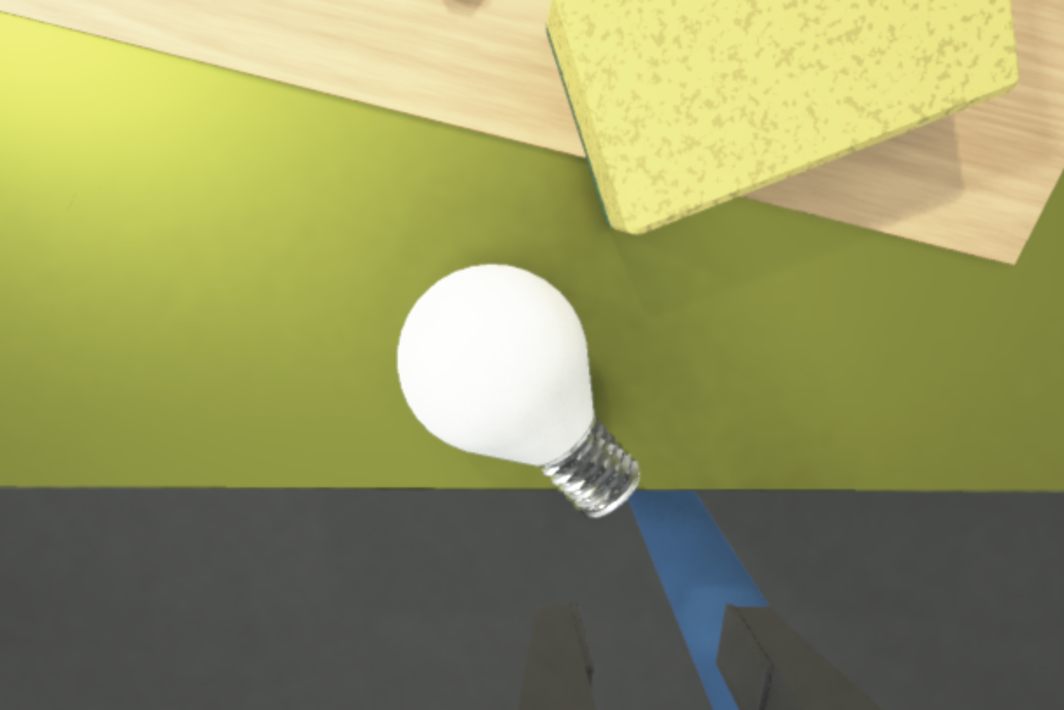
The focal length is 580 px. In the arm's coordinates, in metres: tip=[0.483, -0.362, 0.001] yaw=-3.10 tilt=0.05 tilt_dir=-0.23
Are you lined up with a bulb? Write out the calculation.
Bulb: at (512, 381)
Spot straight below the gripper: (596, 475)
Error right in the picture ≈ -0.027 m
Error up in the picture ≈ 0.037 m
Picture right, in the arm's axes = (cos(yaw), sin(yaw)) = (cos(-3.10), sin(-3.10)) = (-0.999, -0.042)
Picture up, in the arm's axes = (-sin(yaw), cos(yaw)) = (0.042, -0.999)
Move = error right · picture right + error up · picture up = -0.027 · (-0.999, -0.042) + 0.037 · (0.042, -0.999) = (0.029, -0.036) m
New position = tip + move = (0.483, -0.362) + (0.029, -0.036) = (0.512, -0.398) m
Length of the move = √(0.029² + (-0.036)²) = 0.046 m
Lined up (within 0.02 m)? 0.046 ≥ 0.02, so no
